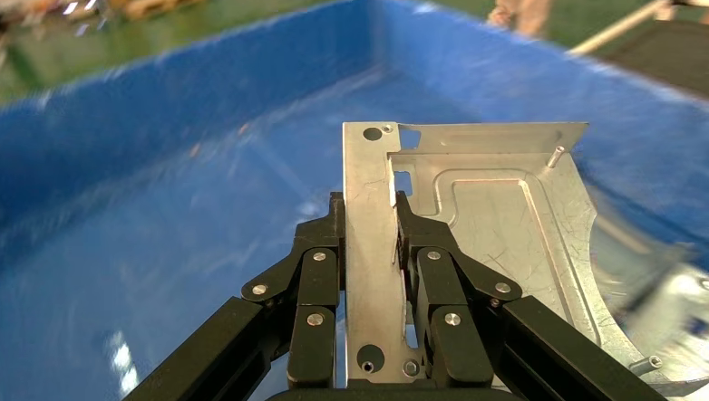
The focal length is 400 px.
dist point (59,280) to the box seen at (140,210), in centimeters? 7.5cm
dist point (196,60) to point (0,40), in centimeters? 247.1cm
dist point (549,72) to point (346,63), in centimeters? 21.1cm
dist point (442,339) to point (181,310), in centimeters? 22.2cm
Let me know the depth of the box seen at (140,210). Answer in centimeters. 31.8cm
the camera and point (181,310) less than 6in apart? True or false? False
